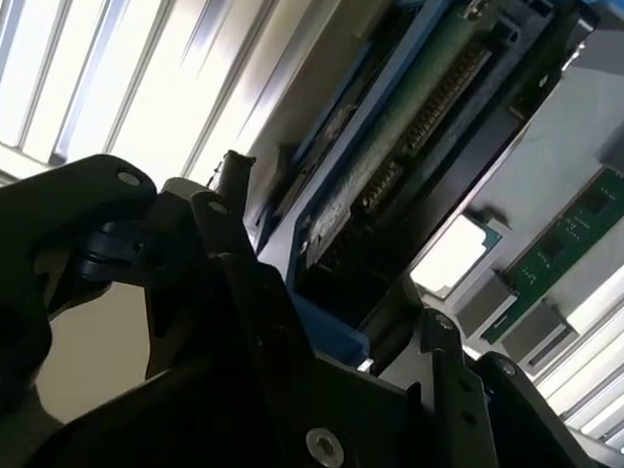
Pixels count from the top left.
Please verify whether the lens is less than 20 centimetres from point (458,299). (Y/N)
N.

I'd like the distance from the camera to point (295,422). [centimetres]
6.3 centimetres.

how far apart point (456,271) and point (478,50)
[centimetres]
18.2 centimetres.

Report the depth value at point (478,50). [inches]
3.3 inches.

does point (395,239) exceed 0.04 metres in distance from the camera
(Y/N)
Y.

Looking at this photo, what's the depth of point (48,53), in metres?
0.217 metres.

